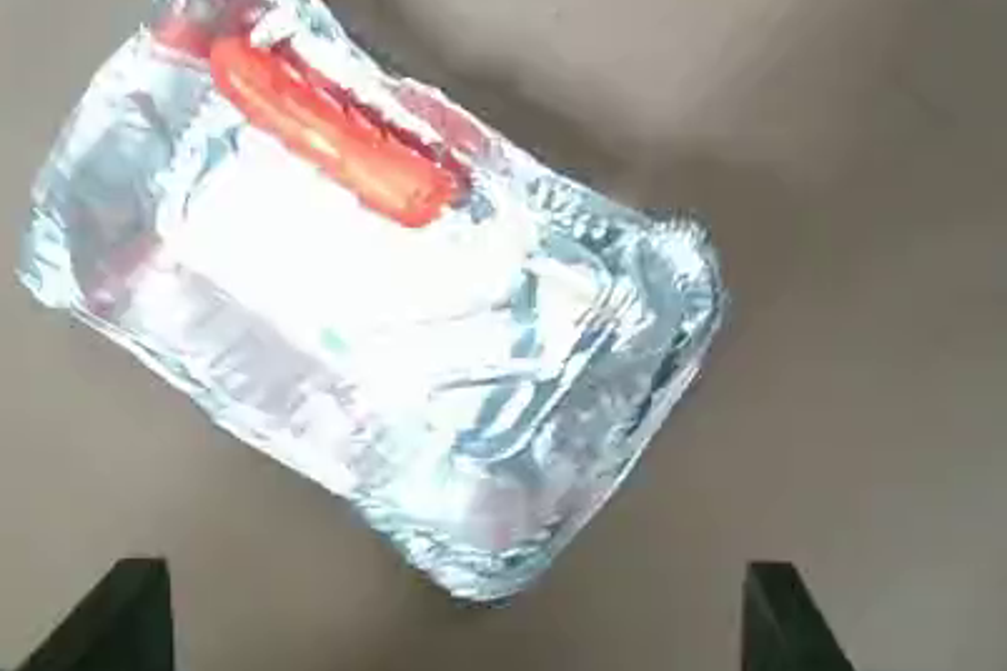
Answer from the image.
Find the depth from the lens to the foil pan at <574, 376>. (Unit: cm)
35.0 centimeters
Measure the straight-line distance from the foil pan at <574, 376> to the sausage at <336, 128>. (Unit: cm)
12.1 centimeters
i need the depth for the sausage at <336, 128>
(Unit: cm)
33.7 centimeters
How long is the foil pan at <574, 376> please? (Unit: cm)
23.4 centimeters
